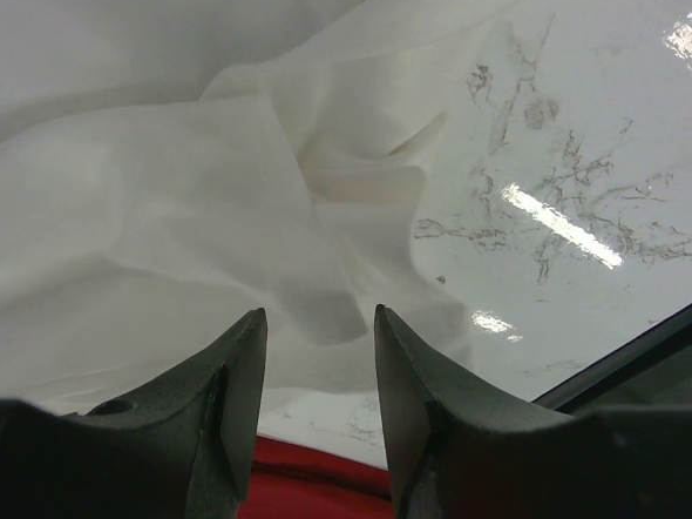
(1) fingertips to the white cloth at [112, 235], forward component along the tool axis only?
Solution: Approximately 4.7 cm.
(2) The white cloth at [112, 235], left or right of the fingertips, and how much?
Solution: 8.6 cm left.
